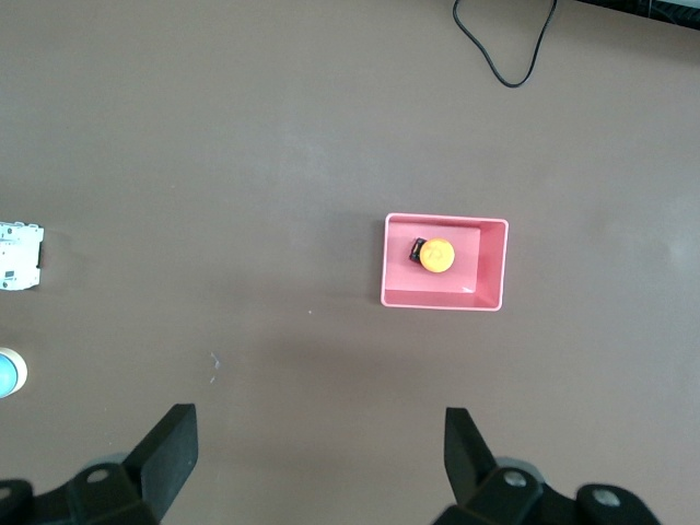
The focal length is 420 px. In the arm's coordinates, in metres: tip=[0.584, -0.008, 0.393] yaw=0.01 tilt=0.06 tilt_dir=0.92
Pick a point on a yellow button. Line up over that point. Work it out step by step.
Yellow button: pixel (435, 252)
Where the gripper would land: (330, 289)
Error right in the image: about 0.121 m
Error up in the image: about 0.051 m
Image right, in the arm's axes = (cos(yaw), sin(yaw)) = (cos(0.01), sin(0.01)) = (1.000, 0.010)
Image up, in the arm's axes = (-sin(yaw), cos(yaw)) = (-0.010, 1.000)
Move = error right * image right + error up * image up = 0.121 * (1.000, 0.010) + 0.051 * (-0.010, 1.000) = (0.120, 0.052) m
New position = tip + move = (0.584, -0.008) + (0.120, 0.052) = (0.704, 0.044) m
Distance to move = sqrt(0.120^2 + 0.052^2) = 0.131 m
Lined up to begin with (within 0.02 m)? 0.131 >= 0.02, so no
